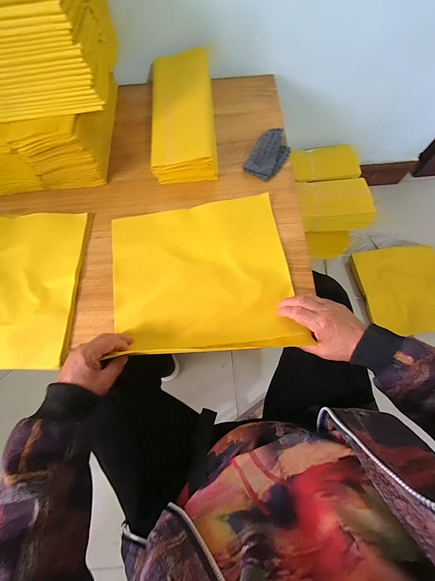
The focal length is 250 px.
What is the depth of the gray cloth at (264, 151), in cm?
53.1
